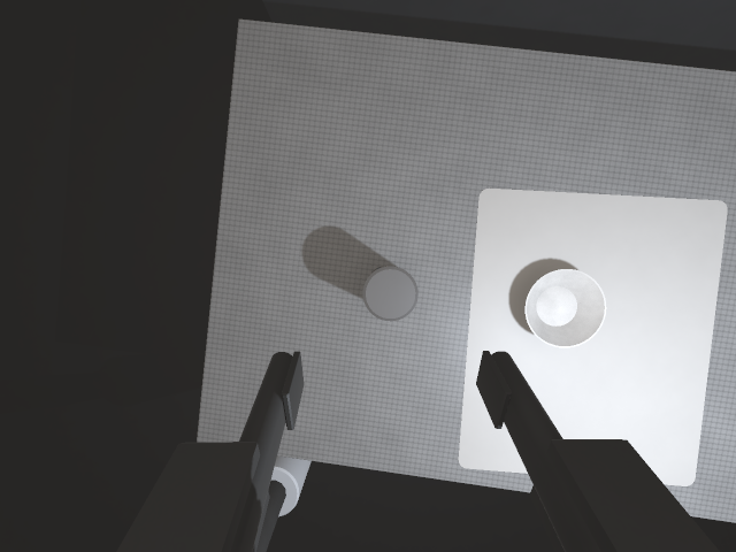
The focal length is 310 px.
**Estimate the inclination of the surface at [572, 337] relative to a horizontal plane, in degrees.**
42

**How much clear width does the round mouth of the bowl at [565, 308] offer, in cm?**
11.8

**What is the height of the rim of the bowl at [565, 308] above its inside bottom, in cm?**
2.4

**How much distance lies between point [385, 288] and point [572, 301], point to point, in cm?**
32.2

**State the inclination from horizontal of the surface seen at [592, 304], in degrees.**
41

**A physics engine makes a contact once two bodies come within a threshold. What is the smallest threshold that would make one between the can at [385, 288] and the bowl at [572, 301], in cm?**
17.7

